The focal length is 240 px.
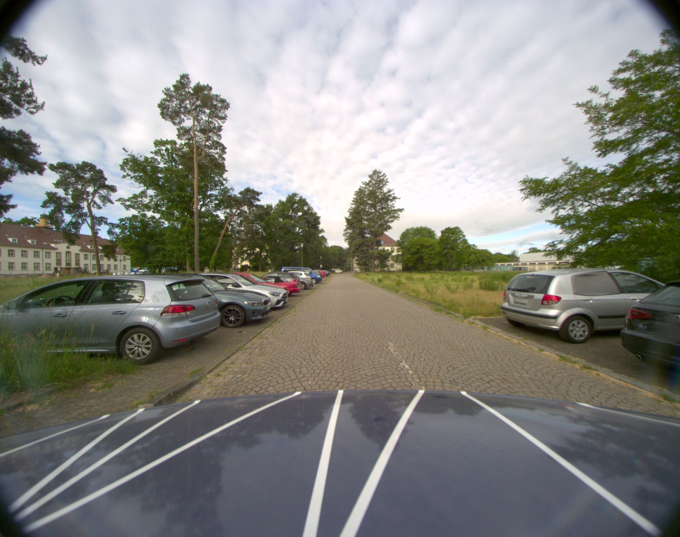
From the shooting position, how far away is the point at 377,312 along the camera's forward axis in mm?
9099

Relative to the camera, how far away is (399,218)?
6798 cm

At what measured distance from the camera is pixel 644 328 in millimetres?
3252

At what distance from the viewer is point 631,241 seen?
6636 mm

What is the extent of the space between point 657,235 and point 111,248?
65.6 m

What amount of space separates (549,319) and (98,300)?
8.46 metres

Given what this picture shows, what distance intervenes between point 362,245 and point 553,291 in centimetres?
6373

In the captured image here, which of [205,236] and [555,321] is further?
[205,236]

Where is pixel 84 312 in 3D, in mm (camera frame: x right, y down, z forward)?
(-4191, 671, 3894)

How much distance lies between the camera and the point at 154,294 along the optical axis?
4111mm

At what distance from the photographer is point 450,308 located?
925 centimetres

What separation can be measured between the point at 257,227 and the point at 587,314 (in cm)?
6587

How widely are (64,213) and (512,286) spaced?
6427cm

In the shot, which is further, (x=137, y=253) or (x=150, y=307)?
(x=137, y=253)

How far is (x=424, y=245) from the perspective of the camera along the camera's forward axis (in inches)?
2732

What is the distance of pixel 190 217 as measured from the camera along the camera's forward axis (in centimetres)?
5008

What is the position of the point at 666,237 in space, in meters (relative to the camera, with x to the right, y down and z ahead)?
(8.69, -0.90, 6.39)

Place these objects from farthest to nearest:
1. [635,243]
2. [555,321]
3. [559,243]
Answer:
[559,243] > [635,243] > [555,321]

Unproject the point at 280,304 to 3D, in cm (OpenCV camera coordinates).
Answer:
(-236, 128, 933)

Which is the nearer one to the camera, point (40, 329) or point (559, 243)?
point (40, 329)

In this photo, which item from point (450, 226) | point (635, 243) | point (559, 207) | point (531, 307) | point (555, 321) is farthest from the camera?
point (450, 226)

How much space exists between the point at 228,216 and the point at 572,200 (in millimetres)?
54265

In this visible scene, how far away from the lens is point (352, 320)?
25.6 feet
